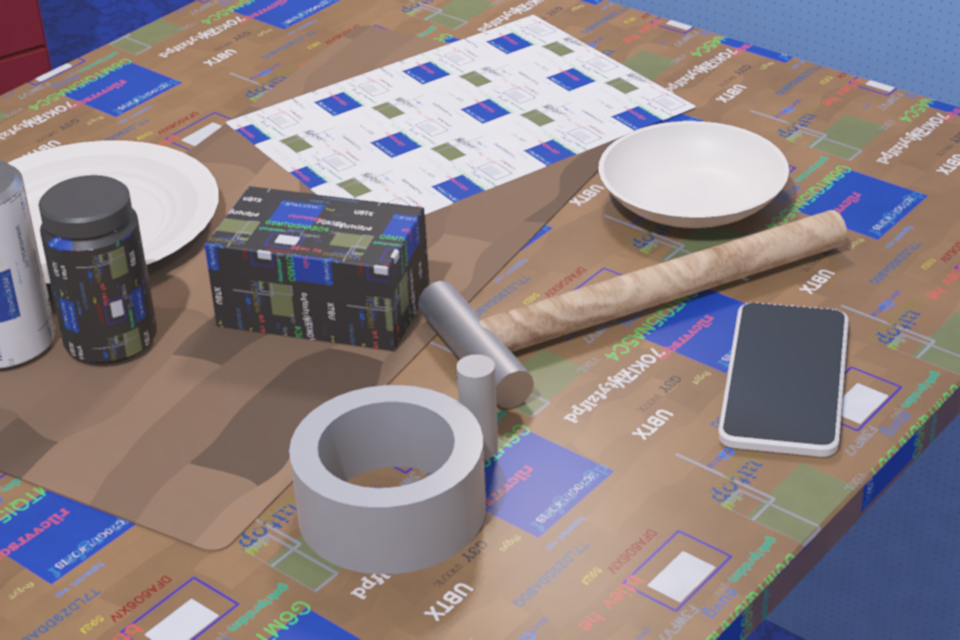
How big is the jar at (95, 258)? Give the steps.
Real size ~ 11.8 cm
Edges: (79, 176), (116, 361)
Apparent size = sqrt((116 - 79)**2 + (361 - 176)**2) = 189 px
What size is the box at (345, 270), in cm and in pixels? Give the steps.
Real size ~ 14.7 cm
Edges: (206, 254), (429, 281)
Apparent size = sqrt((429 - 206)**2 + (281 - 254)**2) = 225 px
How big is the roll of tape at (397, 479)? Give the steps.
Real size ~ 10.3 cm
Edges: (294, 484), (483, 475)
Apparent size = sqrt((483 - 294)**2 + (484 - 475)**2) = 189 px
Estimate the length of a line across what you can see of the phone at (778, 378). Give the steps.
Real size ~ 6.8 cm
Edges: (728, 374), (842, 384)
Apparent size = sqrt((842 - 728)**2 + (384 - 374)**2) = 114 px
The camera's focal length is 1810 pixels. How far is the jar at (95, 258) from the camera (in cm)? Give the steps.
Distance from the camera = focal length * real size / apparent size = 1810 * 11.8 / 189 = 113.0 cm
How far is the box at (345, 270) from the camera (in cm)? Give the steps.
Distance from the camera = focal length * real size / apparent size = 1810 * 14.7 / 225 = 118.3 cm
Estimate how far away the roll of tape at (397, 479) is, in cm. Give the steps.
Distance from the camera = focal length * real size / apparent size = 1810 * 10.3 / 189 = 98.6 cm
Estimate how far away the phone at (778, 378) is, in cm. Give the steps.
Distance from the camera = focal length * real size / apparent size = 1810 * 6.8 / 114 = 108.0 cm
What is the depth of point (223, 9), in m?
1.577
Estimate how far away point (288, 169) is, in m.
1.341
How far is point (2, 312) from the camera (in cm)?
112.1
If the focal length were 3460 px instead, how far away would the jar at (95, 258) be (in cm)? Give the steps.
Distance from the camera = focal length * real size / apparent size = 3460 * 11.8 / 189 = 216.0 cm
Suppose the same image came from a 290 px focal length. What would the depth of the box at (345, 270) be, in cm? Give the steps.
Distance from the camera = focal length * real size / apparent size = 290 * 14.7 / 225 = 18.9 cm
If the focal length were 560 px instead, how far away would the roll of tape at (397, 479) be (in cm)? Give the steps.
Distance from the camera = focal length * real size / apparent size = 560 * 10.3 / 189 = 30.5 cm
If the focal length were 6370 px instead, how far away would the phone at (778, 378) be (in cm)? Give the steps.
Distance from the camera = focal length * real size / apparent size = 6370 * 6.8 / 114 = 380.0 cm
